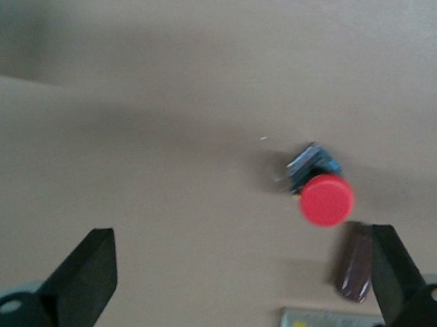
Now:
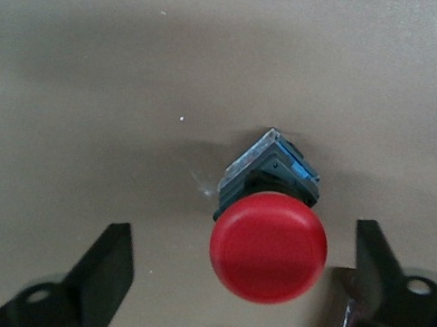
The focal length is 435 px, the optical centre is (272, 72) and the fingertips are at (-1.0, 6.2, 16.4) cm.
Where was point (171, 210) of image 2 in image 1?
[258, 190]
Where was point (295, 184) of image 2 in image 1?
[332, 172]
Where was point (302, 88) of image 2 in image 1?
[330, 119]
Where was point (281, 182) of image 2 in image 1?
[325, 171]
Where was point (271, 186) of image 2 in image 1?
[323, 173]
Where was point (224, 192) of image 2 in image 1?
[293, 178]
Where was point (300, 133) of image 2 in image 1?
[329, 144]
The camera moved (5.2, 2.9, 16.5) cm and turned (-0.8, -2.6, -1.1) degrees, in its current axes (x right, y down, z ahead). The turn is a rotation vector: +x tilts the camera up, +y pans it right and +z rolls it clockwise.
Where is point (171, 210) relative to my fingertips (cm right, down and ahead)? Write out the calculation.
In image 1: (258, 190)
Lens distortion: small
With the camera's turn undone = (258, 190) rotated by (0.8, 2.6, 1.1) degrees = (276, 183)
Shift in x = 276 − 171 = 105 px
Pixels from centre = 276 − 272 = 4 px
Depth = (focal length × move right − pixels from centre × move ahead) ÷ shift = (435 × 5.2 − 4 × 16.5) ÷ 105 = (2262 − 66) ÷ 105 = 2196 ÷ 105 = 20.9 cm
Right of the camera = (x − centre x) × depth ÷ focal length = (171 − 272) × 20.9 ÷ 435 = -4.9 cm
Down from the camera = (y − centre y) × depth ÷ focal length = (210 − 72) × 20.9 ÷ 435 = 6.6 cm
Offset = (right, down, depth) − fingertips = (-4.9, 6.6, 20.9) − (-1.0, 6.2, 16.4) = (-3.9, 0.4, 4.5) cm
Between the fingers? no
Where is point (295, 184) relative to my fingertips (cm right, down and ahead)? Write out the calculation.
In image 1: (332, 172)
Lens distortion: small
With the camera's turn undone = (332, 172) rotated by (0.8, 2.6, 1.1) degrees = (350, 168)
Shift in x = 350 − 295 = 55 px
Pixels from centre = 350 − 272 = 78 px
Depth = (focal length × move right − pixels from centre × move ahead) ÷ shift = (435 × 5.2 − 78 × 16.5) ÷ 55 = (2262 − 1287) ÷ 55 = 975 ÷ 55 = 17.7 cm
Right of the camera = (x − centre x) × depth ÷ focal length = (295 − 272) × 17.7 ÷ 435 = 0.9 cm
Down from the camera = (y − centre y) × depth ÷ focal length = (184 − 72) × 17.7 ÷ 435 = 4.6 cm
Offset = (right, down, depth) − fingertips = (0.9, 4.6, 17.7) − (-1.0, 6.2, 16.4) = (1.9, -1.6, 1.3) cm
Between the fingers? maybe
